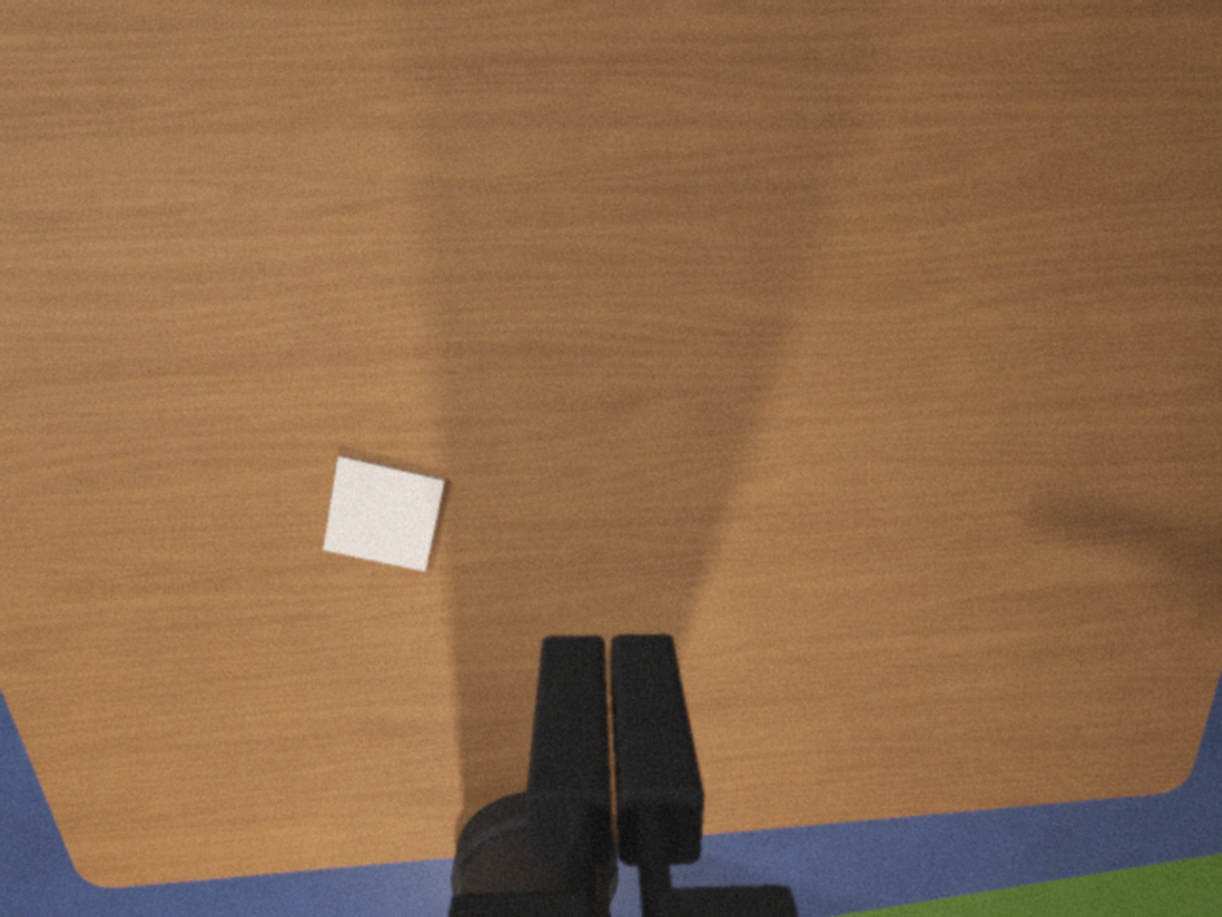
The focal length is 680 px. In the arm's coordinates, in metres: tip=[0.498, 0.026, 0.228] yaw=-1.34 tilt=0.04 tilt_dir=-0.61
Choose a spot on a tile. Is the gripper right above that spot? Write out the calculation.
Tile: at (382, 512)
Spot straight below the gripper: (582, 395)
Offset right in the picture ≈ -0.090 m
Offset up in the picture ≈ -0.052 m
Picture right, in the arm's axes = (cos(yaw), sin(yaw)) = (cos(-1.34), sin(-1.34)) = (0.229, -0.973)
Picture up, in the arm's axes = (-sin(yaw), cos(yaw)) = (0.973, 0.229)
Move = offset right × picture right + offset up × picture up = -0.090 × (0.229, -0.973) + (-0.052) × (0.973, 0.229) = (-0.071, 0.076) m
New position = tip + move = (0.498, 0.026) + (-0.071, 0.076) = (0.427, 0.102) m
Length of the move = √((-0.071)² + 0.076²) = 0.104 m
Lined up (within 0.02 m)? 0.104 ≥ 0.02, so no
